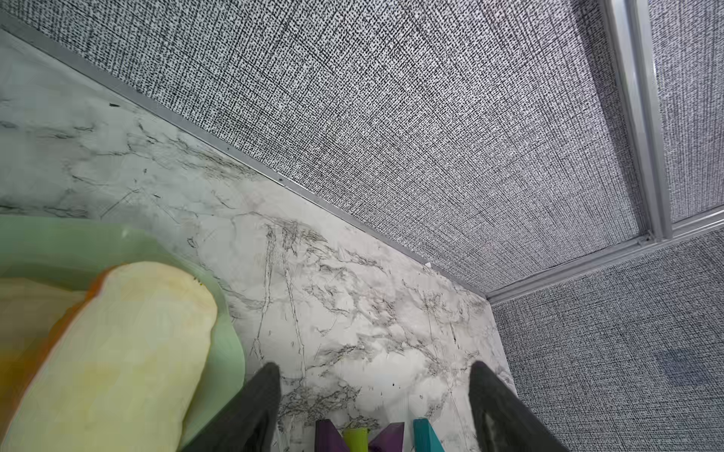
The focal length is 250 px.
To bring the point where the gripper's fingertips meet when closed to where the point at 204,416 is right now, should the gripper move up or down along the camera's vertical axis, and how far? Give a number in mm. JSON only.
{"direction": "down", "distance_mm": 86}

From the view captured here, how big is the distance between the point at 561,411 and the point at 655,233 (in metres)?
0.474

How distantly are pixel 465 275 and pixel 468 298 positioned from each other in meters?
0.072

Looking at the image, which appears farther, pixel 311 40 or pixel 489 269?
pixel 489 269

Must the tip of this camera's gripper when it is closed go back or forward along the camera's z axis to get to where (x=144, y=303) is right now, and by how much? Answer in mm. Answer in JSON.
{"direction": "forward", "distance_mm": 70}

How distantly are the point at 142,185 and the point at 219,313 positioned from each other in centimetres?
17.5

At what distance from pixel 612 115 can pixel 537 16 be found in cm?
22.8

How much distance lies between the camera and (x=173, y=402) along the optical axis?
7.11 inches

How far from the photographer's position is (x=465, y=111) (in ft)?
1.319

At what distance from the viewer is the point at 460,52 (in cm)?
34.1

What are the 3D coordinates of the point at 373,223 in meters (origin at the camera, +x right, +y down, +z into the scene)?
(0.013, -0.012, 0.572)

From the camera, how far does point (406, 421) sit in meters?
0.394

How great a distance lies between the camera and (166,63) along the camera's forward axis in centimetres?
32.0

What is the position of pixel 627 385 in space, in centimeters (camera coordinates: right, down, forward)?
(60.6, 34.2, 59.2)

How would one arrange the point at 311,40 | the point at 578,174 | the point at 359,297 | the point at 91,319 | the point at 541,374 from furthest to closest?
the point at 541,374
the point at 578,174
the point at 359,297
the point at 311,40
the point at 91,319

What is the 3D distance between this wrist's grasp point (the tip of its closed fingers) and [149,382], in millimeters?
166

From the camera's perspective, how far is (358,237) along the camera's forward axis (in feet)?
1.650

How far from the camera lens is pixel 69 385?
0.130m

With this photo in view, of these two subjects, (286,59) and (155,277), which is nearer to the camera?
(155,277)

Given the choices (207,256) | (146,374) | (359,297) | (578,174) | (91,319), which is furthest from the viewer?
(578,174)

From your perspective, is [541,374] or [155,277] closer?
[155,277]

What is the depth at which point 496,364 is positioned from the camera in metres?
0.685

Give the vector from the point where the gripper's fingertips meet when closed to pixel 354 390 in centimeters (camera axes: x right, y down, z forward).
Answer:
(-2.0, 15.9, 25.9)

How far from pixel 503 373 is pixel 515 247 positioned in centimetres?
32.5

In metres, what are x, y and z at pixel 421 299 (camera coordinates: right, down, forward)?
(0.119, 0.146, 0.568)

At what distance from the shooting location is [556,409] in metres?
0.659

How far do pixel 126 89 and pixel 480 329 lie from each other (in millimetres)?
844
